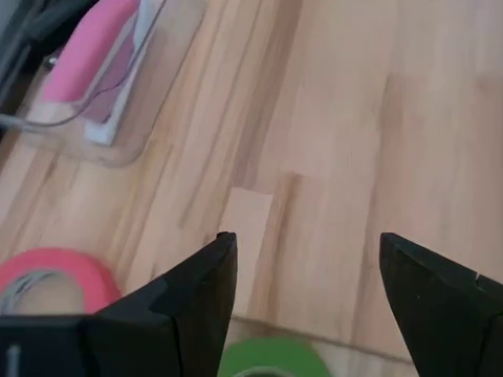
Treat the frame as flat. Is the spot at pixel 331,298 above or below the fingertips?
below

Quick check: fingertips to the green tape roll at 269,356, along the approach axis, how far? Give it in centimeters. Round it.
9

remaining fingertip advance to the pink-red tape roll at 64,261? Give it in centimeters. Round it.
16

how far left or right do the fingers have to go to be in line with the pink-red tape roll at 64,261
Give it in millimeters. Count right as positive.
-197

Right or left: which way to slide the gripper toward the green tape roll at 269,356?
left

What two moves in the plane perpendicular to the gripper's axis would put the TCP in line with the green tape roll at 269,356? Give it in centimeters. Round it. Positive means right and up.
(-2, -14)

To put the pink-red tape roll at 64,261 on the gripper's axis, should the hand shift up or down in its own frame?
down

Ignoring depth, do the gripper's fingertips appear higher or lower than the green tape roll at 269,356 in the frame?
higher

